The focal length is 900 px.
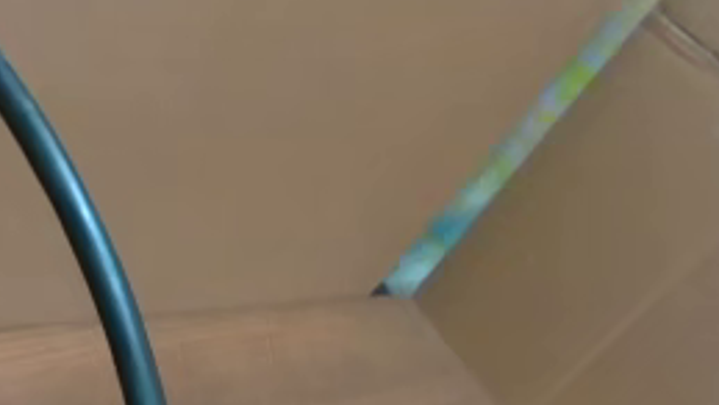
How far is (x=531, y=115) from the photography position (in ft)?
3.57

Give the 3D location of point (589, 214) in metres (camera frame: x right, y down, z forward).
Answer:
(0.248, 0.016, 1.069)

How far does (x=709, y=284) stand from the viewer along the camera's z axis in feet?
3.23

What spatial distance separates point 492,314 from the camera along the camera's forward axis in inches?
45.16

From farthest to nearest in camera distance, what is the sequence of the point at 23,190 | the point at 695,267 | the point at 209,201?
the point at 695,267 > the point at 209,201 > the point at 23,190

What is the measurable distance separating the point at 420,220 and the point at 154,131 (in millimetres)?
453

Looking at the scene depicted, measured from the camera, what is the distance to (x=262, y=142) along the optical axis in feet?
2.69

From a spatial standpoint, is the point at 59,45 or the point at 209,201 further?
the point at 209,201

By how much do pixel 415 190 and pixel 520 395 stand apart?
287 millimetres

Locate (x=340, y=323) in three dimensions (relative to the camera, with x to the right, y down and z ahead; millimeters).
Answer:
(-26, 143, 1080)

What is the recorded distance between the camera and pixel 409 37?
2.754 feet

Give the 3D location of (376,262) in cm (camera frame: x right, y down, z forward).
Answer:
(1.6, 7.3, 111.1)

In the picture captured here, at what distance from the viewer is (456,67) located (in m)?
0.91

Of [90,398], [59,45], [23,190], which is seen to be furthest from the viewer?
[90,398]

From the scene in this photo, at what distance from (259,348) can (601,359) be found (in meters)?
0.38

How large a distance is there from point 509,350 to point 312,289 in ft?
0.83

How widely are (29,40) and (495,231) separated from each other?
27.32 inches

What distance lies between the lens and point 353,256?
1.07 m

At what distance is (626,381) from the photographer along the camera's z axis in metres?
1.04

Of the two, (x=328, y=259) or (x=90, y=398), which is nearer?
(x=90, y=398)

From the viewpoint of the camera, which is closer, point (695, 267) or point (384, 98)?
point (384, 98)

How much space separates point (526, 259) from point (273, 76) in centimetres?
47.5

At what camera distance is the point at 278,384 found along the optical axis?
36.82 inches
